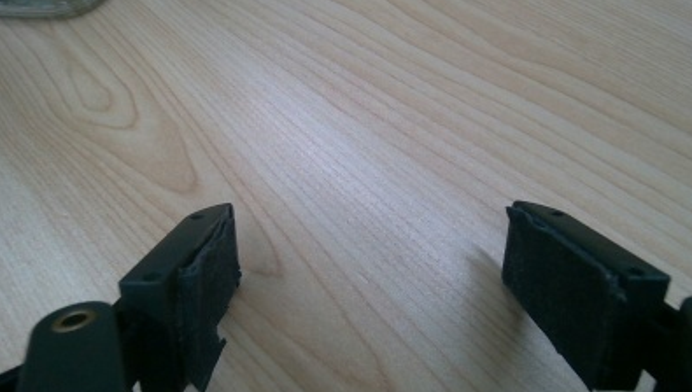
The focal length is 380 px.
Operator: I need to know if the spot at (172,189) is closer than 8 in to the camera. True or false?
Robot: True
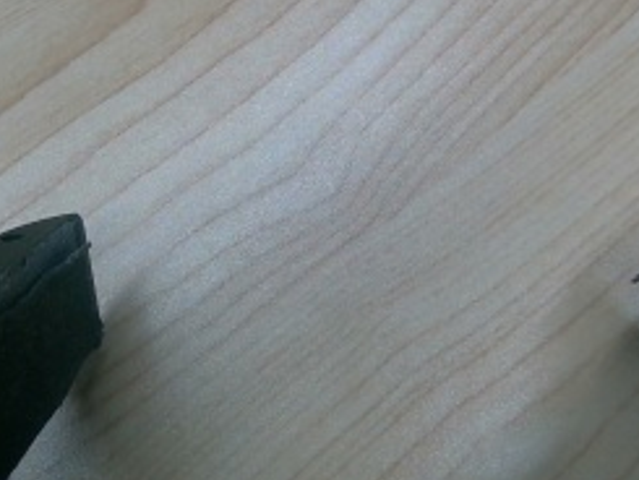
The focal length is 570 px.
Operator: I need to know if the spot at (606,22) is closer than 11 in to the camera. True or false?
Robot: True
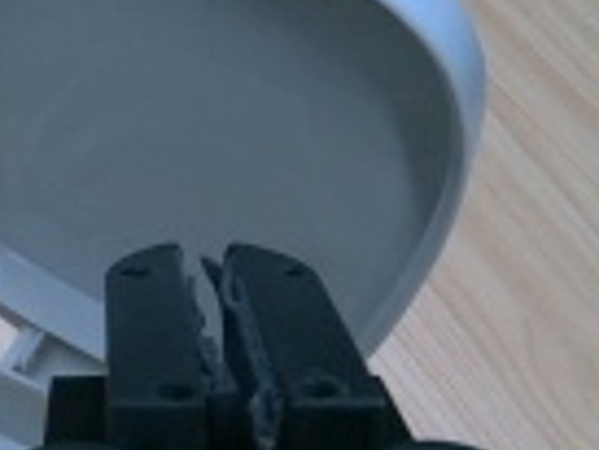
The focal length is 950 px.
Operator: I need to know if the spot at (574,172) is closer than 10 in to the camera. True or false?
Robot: False
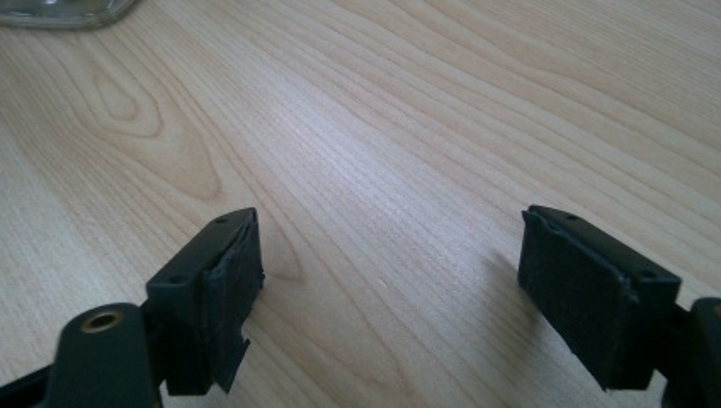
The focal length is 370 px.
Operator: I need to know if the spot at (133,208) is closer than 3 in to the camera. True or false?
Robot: False
